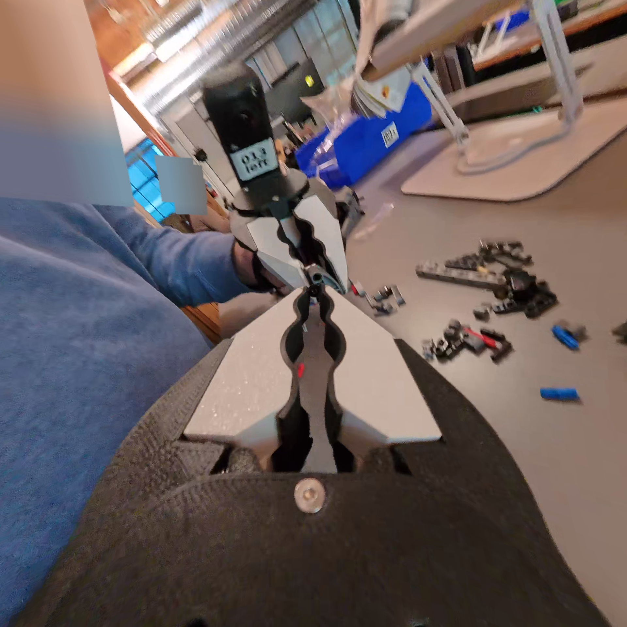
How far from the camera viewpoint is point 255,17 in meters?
4.545

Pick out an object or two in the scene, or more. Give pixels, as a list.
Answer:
- small black pin (313,290)

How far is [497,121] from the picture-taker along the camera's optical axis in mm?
425

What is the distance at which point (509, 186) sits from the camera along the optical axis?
296 millimetres

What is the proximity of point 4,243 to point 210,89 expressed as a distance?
187 mm

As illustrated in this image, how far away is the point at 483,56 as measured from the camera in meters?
1.654

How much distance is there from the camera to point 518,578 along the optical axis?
4.0 centimetres

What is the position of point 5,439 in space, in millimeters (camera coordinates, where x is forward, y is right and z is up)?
(147, -172, -70)

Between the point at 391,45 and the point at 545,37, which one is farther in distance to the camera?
the point at 391,45

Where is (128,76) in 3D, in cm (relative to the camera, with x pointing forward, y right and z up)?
(428.6, -302.0, 385.5)

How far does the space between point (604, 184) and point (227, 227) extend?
7.584ft

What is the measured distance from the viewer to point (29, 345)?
0.173 meters

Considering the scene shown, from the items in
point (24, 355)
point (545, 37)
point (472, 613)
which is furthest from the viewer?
point (545, 37)

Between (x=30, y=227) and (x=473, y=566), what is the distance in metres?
0.344

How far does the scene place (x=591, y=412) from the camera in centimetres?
14.0

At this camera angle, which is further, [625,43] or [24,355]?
[625,43]

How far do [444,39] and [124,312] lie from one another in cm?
41.6

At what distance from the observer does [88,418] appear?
0.593 ft
